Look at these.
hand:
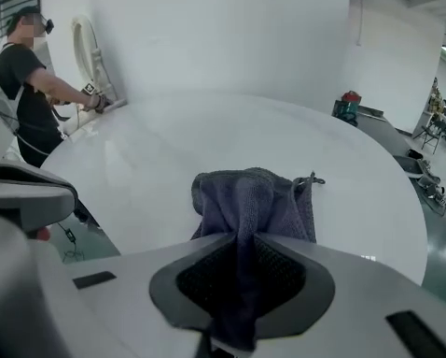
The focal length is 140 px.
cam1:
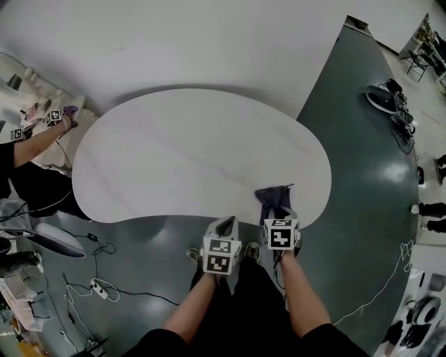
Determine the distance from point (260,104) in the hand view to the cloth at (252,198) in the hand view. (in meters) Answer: 0.337 meters.
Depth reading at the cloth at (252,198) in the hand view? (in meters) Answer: 0.111 meters.
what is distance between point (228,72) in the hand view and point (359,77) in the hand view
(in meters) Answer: 3.145 meters.
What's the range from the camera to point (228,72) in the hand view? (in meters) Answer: 0.454 meters.
